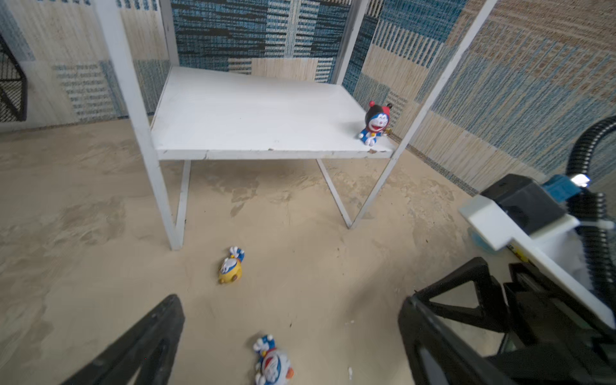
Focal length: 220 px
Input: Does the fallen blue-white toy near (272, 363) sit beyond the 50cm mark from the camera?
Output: Nope.
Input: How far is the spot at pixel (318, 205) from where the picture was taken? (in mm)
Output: 416
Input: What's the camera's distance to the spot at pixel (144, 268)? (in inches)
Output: 11.1
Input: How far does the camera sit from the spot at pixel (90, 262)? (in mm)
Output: 274
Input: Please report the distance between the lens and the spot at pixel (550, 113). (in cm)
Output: 44.4
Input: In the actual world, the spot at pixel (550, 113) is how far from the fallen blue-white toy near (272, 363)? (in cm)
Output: 66.9
